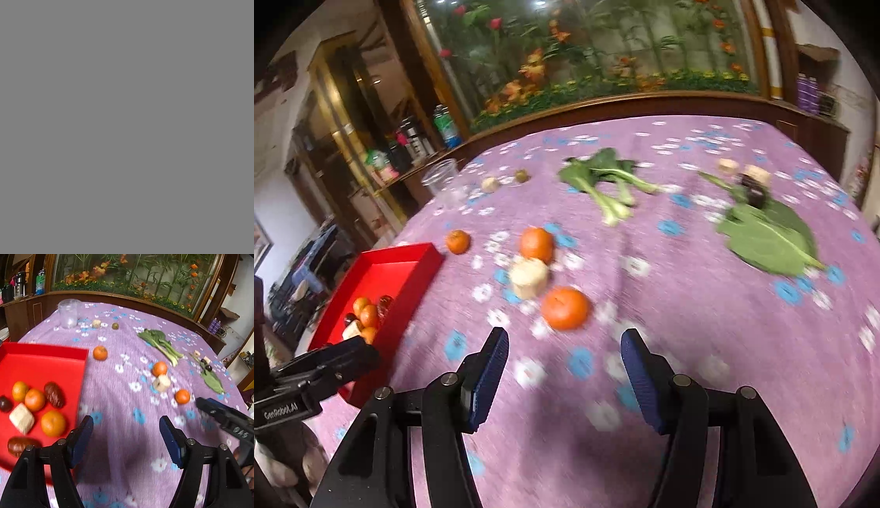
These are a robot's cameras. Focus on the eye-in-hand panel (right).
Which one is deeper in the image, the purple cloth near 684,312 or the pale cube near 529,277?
The pale cube
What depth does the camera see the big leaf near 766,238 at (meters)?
0.164 meters
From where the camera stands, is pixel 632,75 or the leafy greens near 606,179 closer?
The leafy greens near 606,179
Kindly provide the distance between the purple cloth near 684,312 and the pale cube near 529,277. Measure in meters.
0.130 meters
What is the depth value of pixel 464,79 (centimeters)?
104.7 centimeters
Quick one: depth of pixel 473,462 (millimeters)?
122 millimeters
